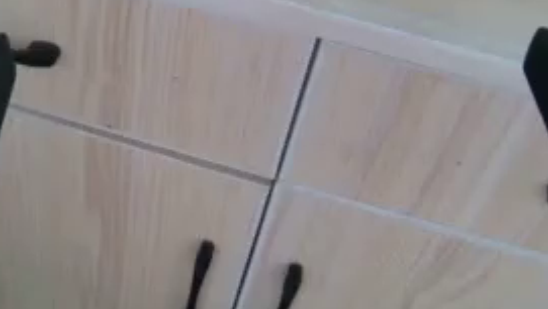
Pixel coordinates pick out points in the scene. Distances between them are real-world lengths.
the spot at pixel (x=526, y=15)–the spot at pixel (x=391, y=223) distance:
17.2 cm
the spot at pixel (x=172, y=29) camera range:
39.2 cm
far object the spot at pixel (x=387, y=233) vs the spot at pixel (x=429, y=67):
the spot at pixel (x=387, y=233)
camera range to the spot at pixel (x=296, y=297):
59.9 cm
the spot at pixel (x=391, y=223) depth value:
49.6 cm
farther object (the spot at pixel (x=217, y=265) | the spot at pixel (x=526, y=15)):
the spot at pixel (x=217, y=265)
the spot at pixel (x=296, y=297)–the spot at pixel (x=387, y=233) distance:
13.1 cm
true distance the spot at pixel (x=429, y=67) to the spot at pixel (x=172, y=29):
15.2 cm
